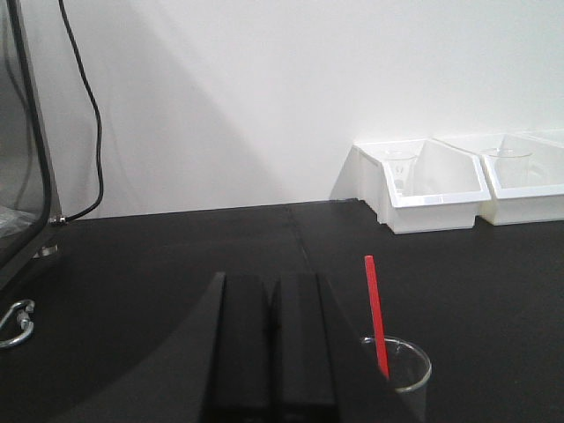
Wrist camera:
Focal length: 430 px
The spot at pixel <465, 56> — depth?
It's about 0.830 m away.
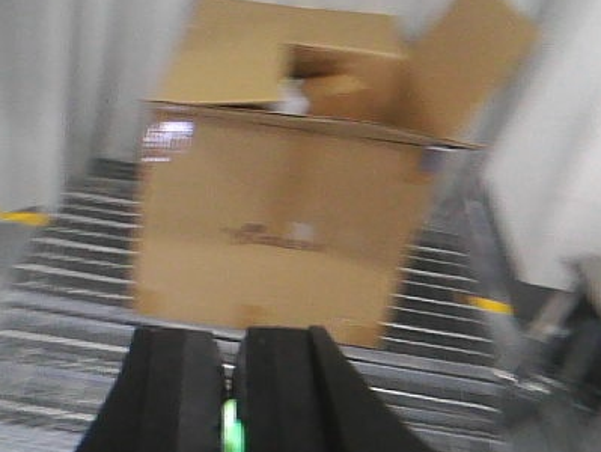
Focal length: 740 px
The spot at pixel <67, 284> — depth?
It's about 1.449 m away.
